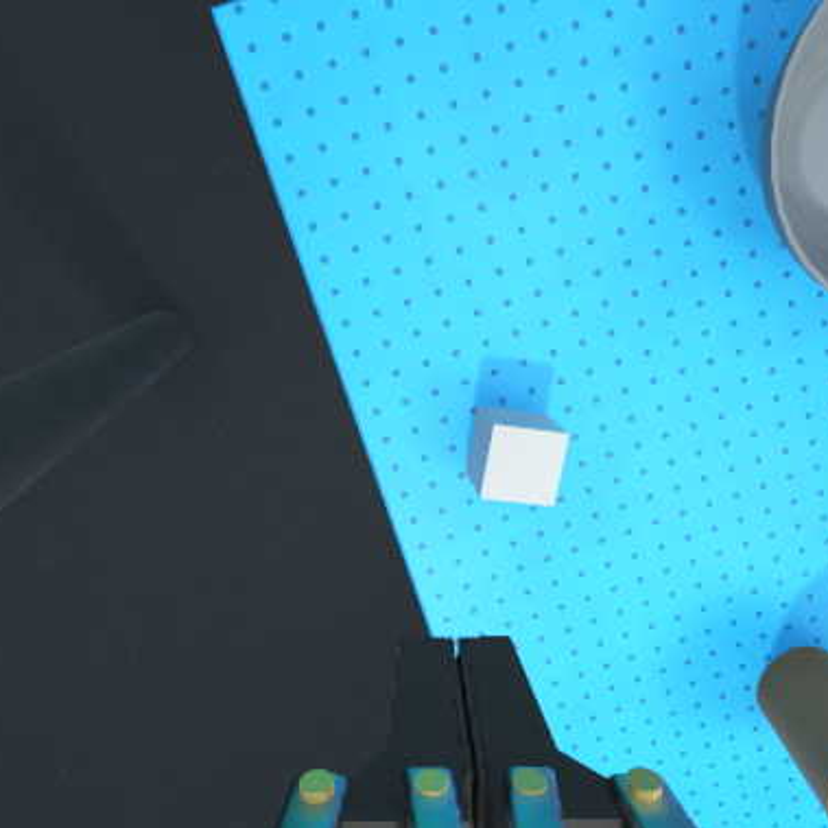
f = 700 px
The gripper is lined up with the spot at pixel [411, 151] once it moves 5 millimeters to the left and 140 millimeters up.
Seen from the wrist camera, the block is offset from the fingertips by 51 millimeters to the right.
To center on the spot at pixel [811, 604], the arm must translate right.
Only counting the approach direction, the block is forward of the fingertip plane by 239 millimeters.
